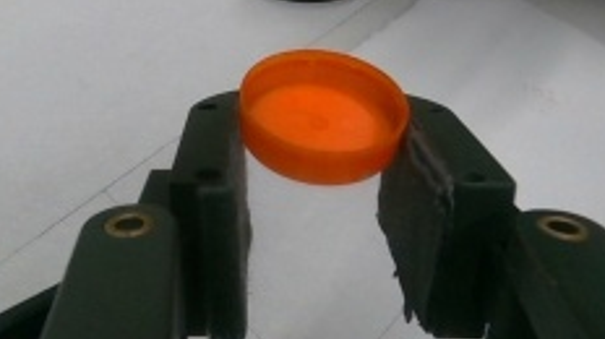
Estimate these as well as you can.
To fit around the orange cap at (324, 116), the fingers should spread 3 cm.
Judging by eye, the orange cap at (324, 116) is 11 cm from the camera.
